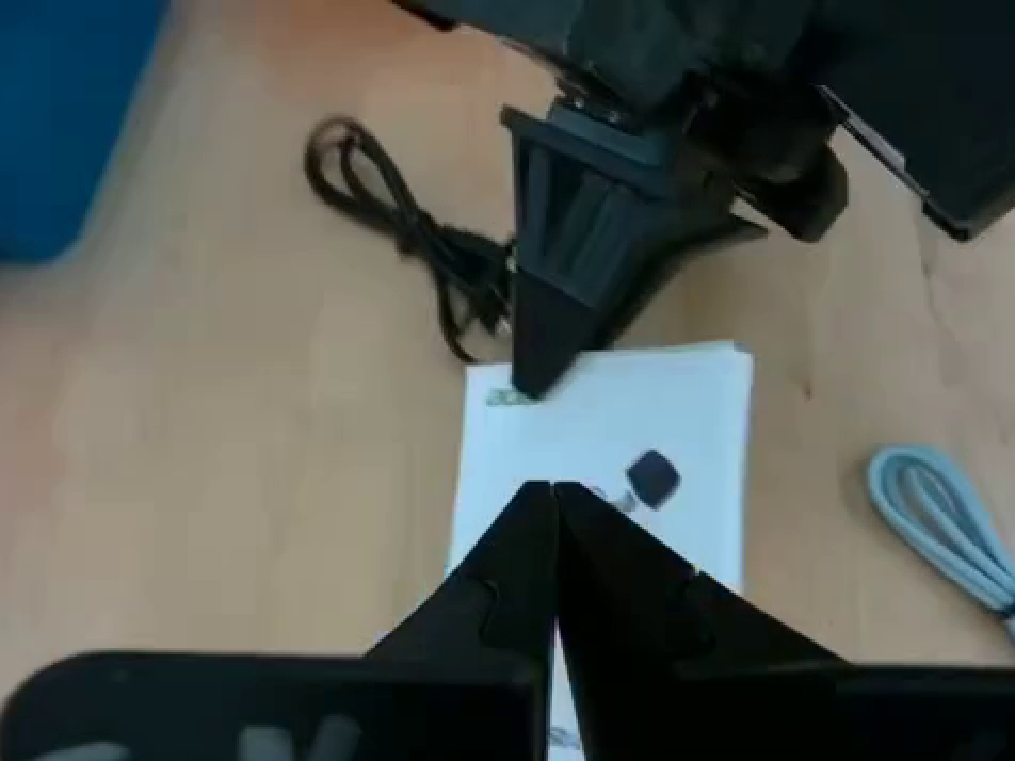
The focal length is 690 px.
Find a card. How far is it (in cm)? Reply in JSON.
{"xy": [606, 461], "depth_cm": 20.4}
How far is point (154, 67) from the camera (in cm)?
32.3
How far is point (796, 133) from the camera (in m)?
0.178
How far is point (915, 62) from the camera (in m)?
0.143
